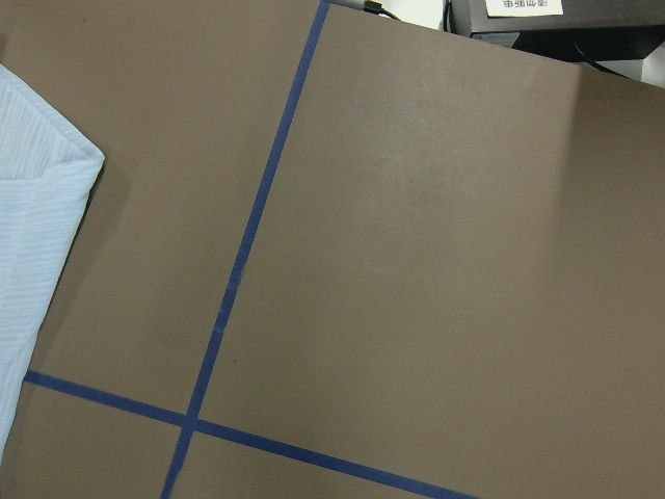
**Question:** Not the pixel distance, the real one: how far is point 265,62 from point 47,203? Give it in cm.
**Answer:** About 23.1cm

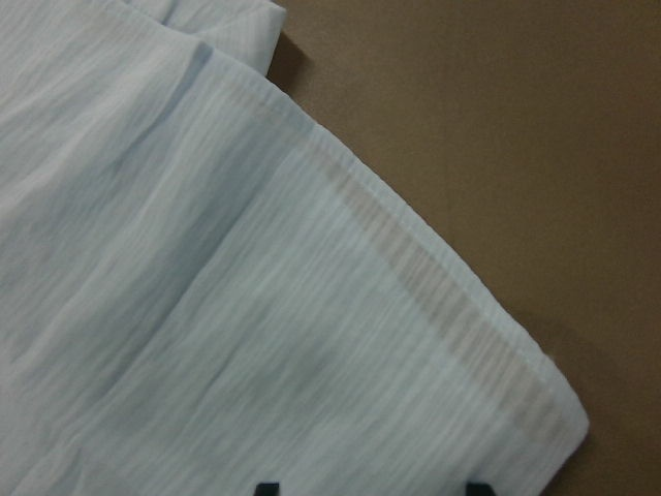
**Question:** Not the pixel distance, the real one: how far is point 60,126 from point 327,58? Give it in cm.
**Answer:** About 12.7cm

